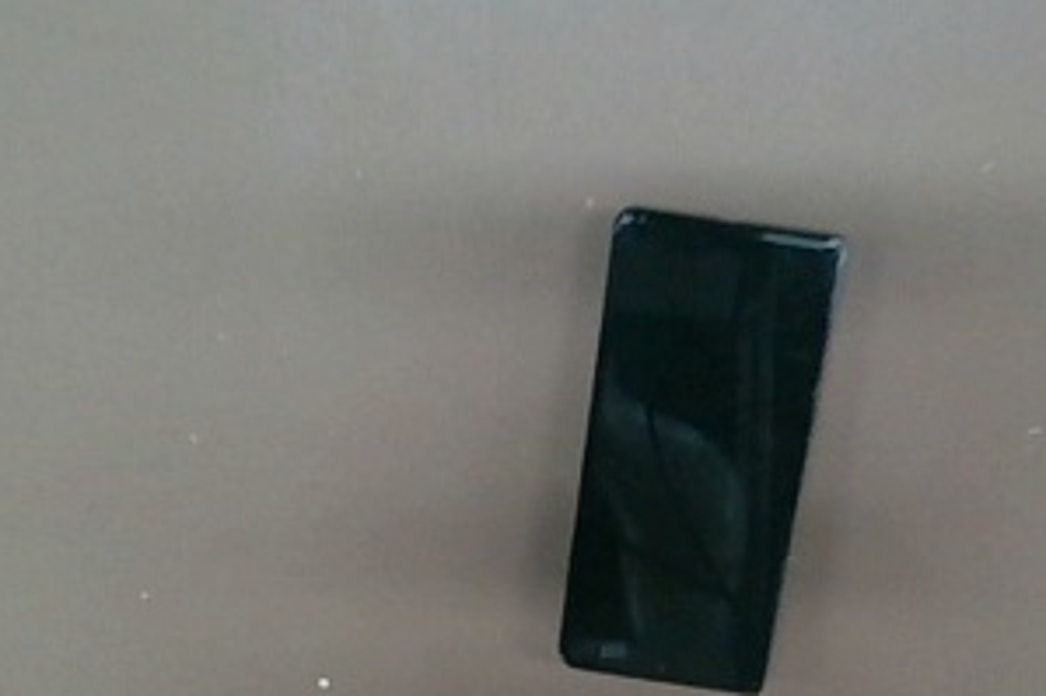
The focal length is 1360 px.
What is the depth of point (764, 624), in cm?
46.2
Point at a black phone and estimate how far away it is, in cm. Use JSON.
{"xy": [718, 306], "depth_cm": 42.4}
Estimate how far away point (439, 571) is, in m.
0.469
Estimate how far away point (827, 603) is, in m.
0.470
